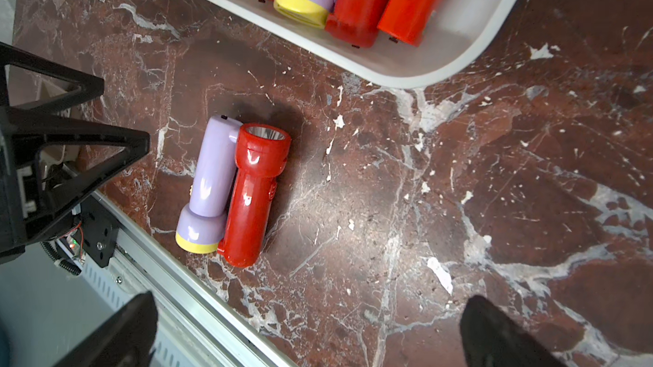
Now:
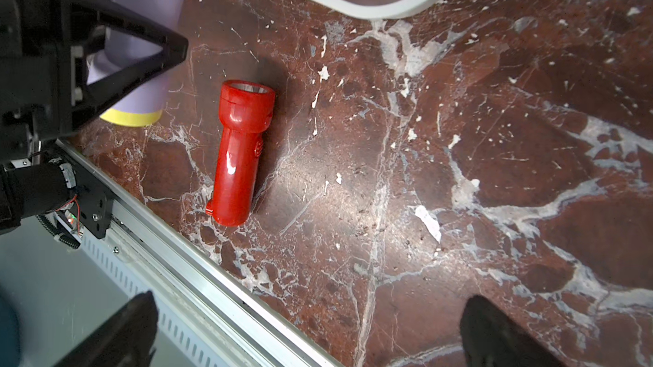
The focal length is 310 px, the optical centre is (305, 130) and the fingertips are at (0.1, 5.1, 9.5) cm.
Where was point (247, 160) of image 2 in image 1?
[261, 203]
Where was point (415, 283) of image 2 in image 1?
[426, 334]
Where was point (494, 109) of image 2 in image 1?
[507, 170]
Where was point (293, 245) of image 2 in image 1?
[303, 287]
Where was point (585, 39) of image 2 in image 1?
[594, 111]
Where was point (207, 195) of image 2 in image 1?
[217, 232]
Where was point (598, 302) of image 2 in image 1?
[608, 364]
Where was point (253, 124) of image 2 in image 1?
[269, 169]
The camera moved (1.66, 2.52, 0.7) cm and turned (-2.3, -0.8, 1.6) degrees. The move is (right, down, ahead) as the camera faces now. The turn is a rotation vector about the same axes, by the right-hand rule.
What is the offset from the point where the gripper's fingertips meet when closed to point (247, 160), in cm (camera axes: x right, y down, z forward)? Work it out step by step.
In image 1: (261, 203)
Lens distortion: small, but non-square pixels can throw off triangulation
Depth ~ 26.5 cm
Right of the camera ~ -4.9 cm
Down from the camera ~ 2.4 cm
From the fingertips = (right, down, depth) - fingertips = (-4.9, 2.4, 26.5) - (0.1, 5.1, 9.5) = (-5.0, -2.7, 17.0) cm
Between the fingers? no
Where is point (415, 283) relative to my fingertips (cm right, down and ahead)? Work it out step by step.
In image 1: (426, 334)
Lens distortion: small, but non-square pixels can throw off triangulation
Depth ~ 23.7 cm
Right of the camera ~ 8.5 cm
Down from the camera ~ 10.9 cm
From the fingertips = (right, down, depth) - fingertips = (8.5, 10.9, 23.7) - (0.1, 5.1, 9.5) = (8.4, 5.8, 14.2) cm
Between the fingers? no
